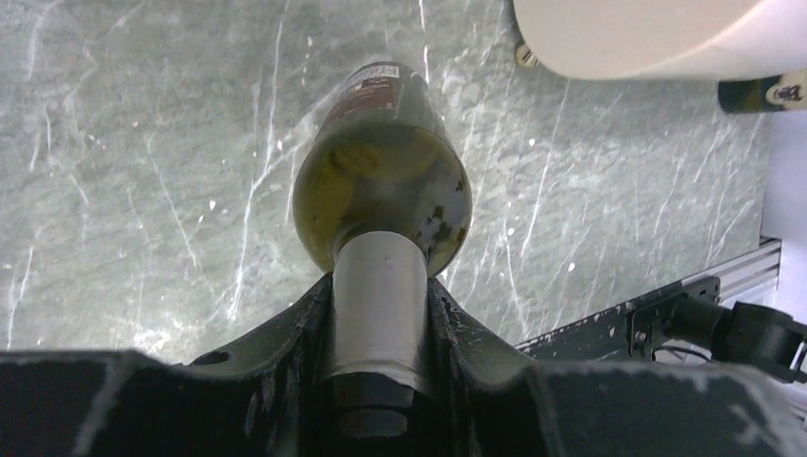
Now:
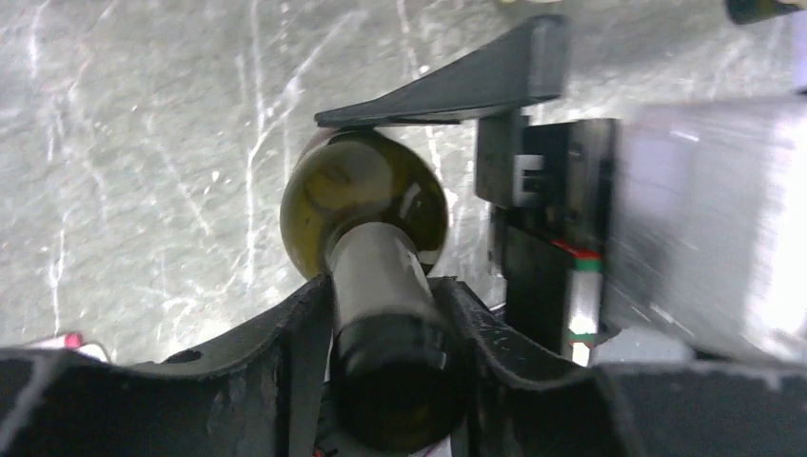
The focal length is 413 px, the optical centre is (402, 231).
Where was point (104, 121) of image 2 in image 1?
[99, 135]
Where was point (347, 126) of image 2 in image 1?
moved
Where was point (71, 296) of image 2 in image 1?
[31, 320]
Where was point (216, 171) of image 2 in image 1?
[213, 200]
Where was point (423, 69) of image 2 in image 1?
[441, 118]
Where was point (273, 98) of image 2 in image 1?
[285, 131]
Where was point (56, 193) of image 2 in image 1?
[32, 206]
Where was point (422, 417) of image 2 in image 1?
moved
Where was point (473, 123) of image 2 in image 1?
[480, 178]
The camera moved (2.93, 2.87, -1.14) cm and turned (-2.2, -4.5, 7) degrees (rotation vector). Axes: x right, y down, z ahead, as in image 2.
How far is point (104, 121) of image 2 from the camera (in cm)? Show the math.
Match in image 1: (99, 135)
Lens distortion: small
Without the rotation = (99, 135) rotated by (2.2, 4.5, -7) degrees = (134, 158)
Shift in y = 158 - 121 = 37 px
Pixels from centre = 158 - 231 = -73 px
Depth = (focal length * move down - pixels from centre * move ahead) / shift = (413 * 2.87 - (-73) * (-1.14)) / 37 = (1185.31 - 83.22) / 37 = 1102.09 / 37 = 29.8 cm
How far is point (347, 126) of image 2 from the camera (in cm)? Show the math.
Match in image 1: it moved, so can't triangulate
Depth by eye: about 18.5 cm
